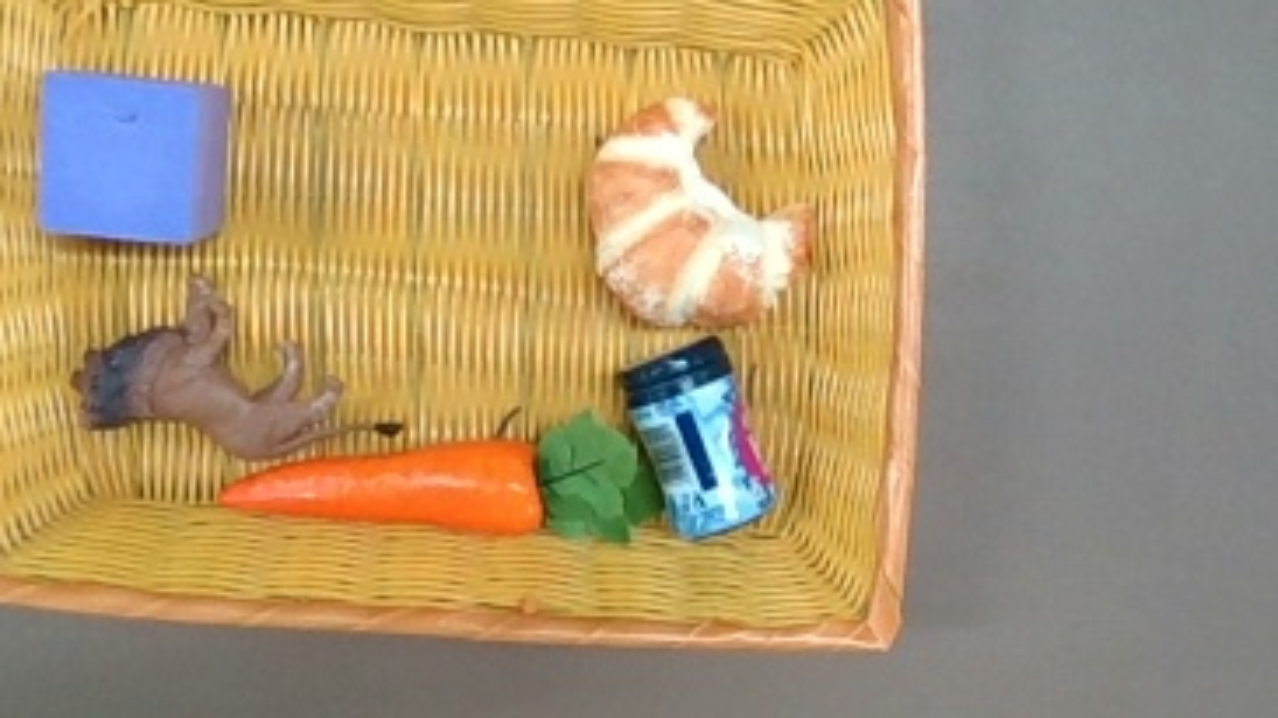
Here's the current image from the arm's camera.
### Between the small can at (688,415) and the smooth purple cube at (127,145), which would min() with key set to pixel x return, the smooth purple cube at (127,145) or the small can at (688,415)?
the smooth purple cube

### Approaching the small can at (688,415) to sweep it over to the carrot at (463,485): come at it from the left or right, in camera terms?
right

### To push the yellow basket at (425,64) off the farther of the photo's left and right edges, which side of it do I poke, left or right?
left

### If the camera rolled a half turn around its lens axis, which side of the image would the smooth purple cube at (127,145) be on, left or right?
right

